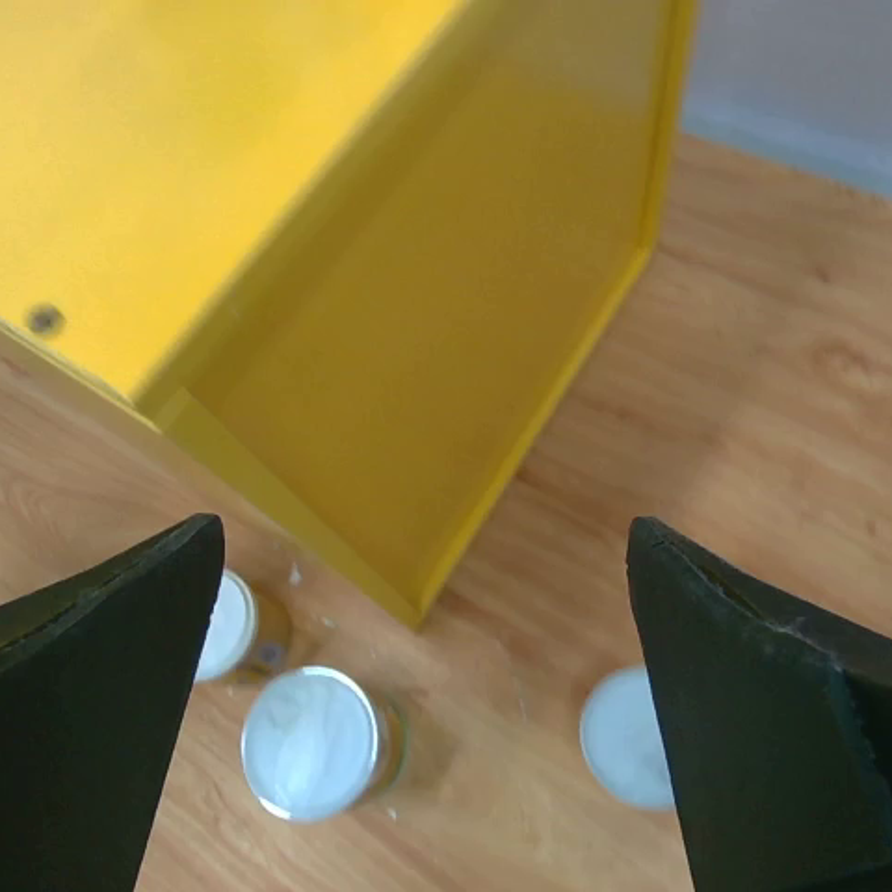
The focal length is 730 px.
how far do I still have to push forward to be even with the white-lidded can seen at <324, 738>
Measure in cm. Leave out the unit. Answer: 4
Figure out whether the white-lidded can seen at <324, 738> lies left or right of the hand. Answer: left
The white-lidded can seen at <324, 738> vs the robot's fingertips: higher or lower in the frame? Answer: lower
